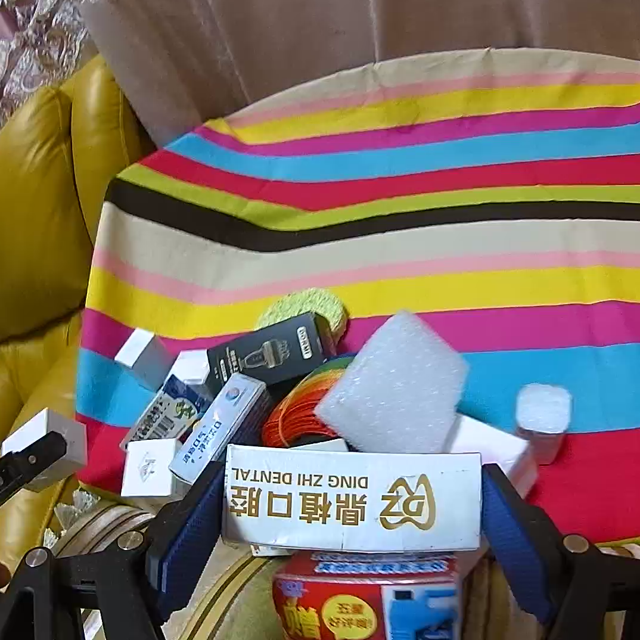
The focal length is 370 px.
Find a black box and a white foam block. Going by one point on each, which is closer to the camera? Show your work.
Black box: pixel (276, 354), depth ~ 22.6 cm
White foam block: pixel (141, 354), depth ~ 29.0 cm
Depths: 22.6 < 29.0
Answer: black box
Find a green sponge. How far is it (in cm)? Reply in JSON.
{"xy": [313, 300], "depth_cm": 29.8}
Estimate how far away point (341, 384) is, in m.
0.146
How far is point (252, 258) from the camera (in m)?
0.401
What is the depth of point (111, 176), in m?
0.384
